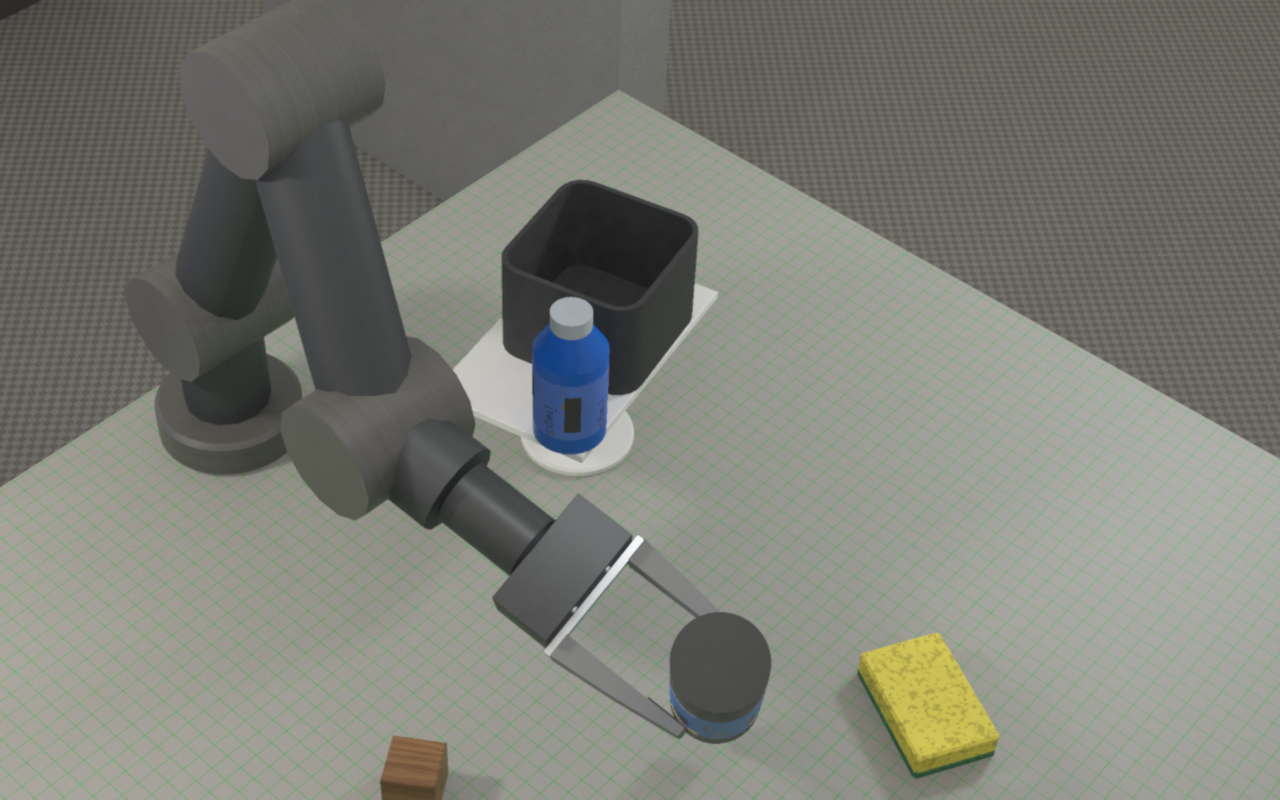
Not the length, the width: how wide is the sponge at pixel (927,705)?
approx. 0.07 metres
Figure out the length of the sponge at pixel (927,705).
approx. 0.10 metres
Range to the sponge at pixel (927,705)?
approx. 1.41 metres
Is it the bottle at pixel (718,676) or the bin at pixel (606,267) that's farther from the camera?
the bin
